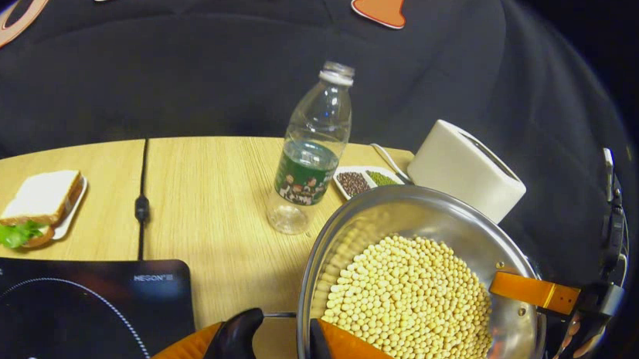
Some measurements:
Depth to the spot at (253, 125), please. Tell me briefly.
Roughly 488 mm from the viewpoint.
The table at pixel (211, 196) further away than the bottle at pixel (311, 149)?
Yes
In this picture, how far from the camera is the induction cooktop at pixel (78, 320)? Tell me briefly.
Somewhere near 89 mm.
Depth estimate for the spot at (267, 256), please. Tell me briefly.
It's 276 mm away.
